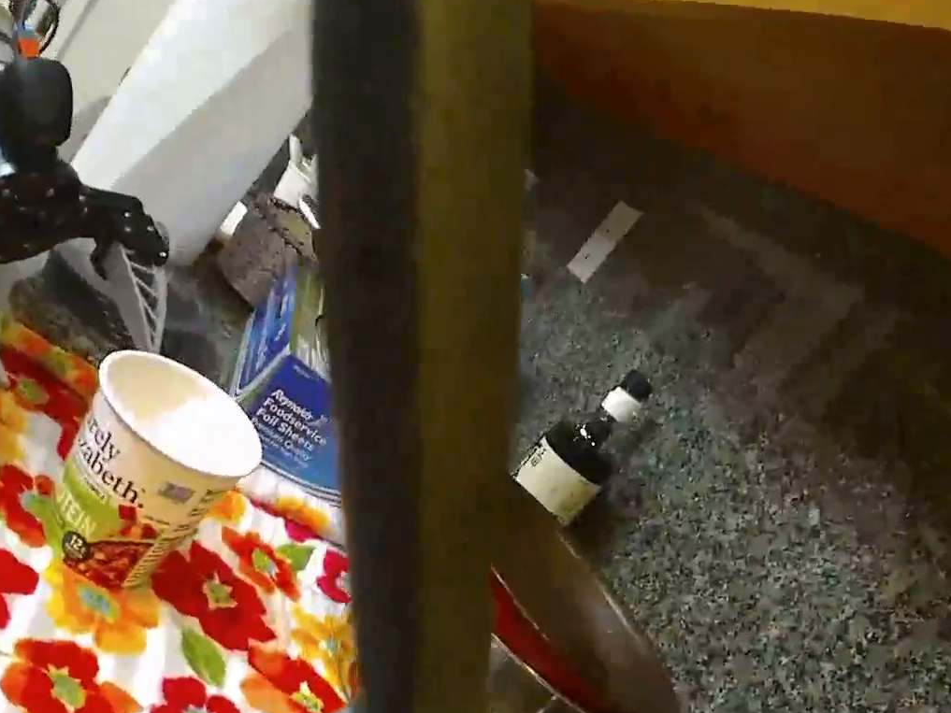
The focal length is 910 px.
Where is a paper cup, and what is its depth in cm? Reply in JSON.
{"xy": [136, 445], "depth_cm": 41.4}
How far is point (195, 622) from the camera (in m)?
0.481
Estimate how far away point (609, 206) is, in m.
1.207
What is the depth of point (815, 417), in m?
0.721
